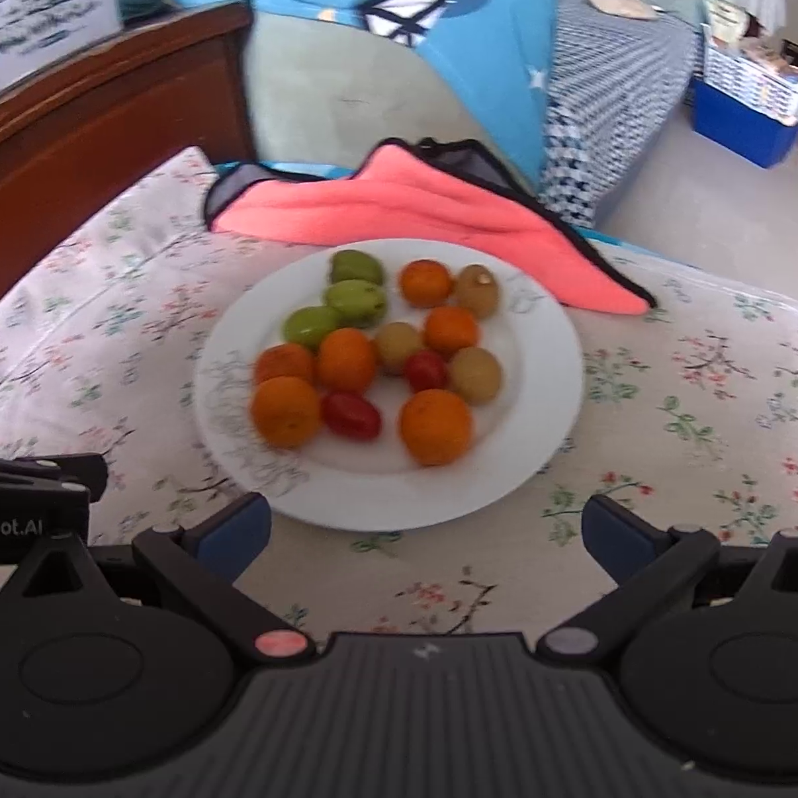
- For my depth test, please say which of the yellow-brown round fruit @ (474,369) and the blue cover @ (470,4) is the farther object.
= blue cover
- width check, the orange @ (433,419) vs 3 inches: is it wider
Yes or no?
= no
